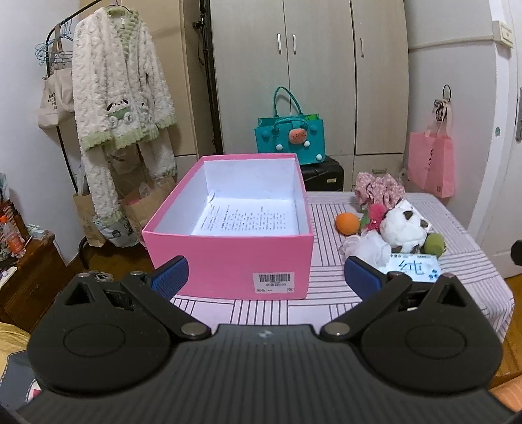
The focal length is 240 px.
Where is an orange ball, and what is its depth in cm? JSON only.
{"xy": [347, 223], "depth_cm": 41.1}
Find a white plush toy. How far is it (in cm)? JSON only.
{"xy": [406, 227], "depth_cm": 33.3}
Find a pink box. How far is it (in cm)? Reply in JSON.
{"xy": [228, 261], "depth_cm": 27.1}
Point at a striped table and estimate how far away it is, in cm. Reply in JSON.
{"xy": [326, 294], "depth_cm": 31.0}
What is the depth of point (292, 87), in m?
1.084
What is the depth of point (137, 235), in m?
1.124
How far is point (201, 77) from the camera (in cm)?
124.8
